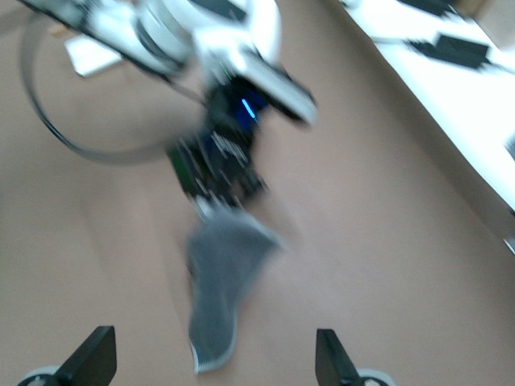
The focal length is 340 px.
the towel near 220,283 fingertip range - 0.360 metres.
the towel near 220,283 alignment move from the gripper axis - Left by 0.018 metres, down by 0.090 metres.
